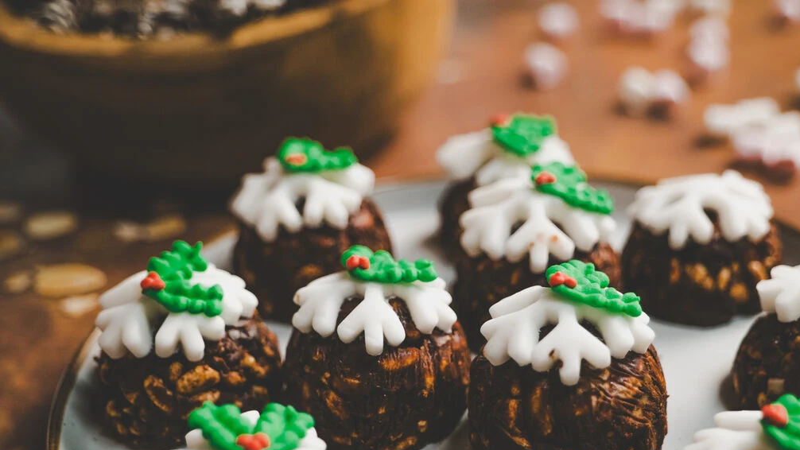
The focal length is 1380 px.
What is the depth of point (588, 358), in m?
0.300
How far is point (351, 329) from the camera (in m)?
0.313
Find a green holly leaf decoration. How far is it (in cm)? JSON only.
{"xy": [248, 434], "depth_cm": 28.2}
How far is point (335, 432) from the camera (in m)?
0.324
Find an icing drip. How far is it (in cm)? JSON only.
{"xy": [695, 202], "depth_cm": 35.6}
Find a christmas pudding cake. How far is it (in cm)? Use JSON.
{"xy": [571, 384], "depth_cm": 30.0}
